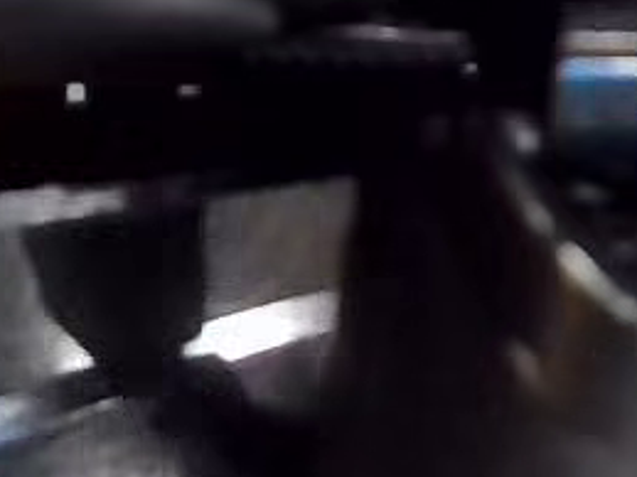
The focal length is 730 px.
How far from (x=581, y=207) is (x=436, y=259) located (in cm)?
1.2

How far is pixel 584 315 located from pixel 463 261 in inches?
0.42

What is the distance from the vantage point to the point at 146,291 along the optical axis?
0.081 m

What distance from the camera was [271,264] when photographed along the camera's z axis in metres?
0.083

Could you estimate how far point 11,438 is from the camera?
0.084 meters

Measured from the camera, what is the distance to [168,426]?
0.301 feet

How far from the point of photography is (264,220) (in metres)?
0.079

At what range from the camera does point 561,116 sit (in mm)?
53

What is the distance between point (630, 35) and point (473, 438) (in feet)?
0.101

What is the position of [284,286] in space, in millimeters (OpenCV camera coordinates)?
(-4, 6, 86)

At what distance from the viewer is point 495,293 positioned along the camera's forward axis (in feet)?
0.179

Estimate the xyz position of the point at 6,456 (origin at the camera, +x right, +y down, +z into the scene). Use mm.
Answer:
(-37, 26, 84)

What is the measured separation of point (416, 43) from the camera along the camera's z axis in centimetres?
6.4

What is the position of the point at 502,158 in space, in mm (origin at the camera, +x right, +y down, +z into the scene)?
(13, -6, 54)

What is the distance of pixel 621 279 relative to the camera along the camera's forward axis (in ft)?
0.158
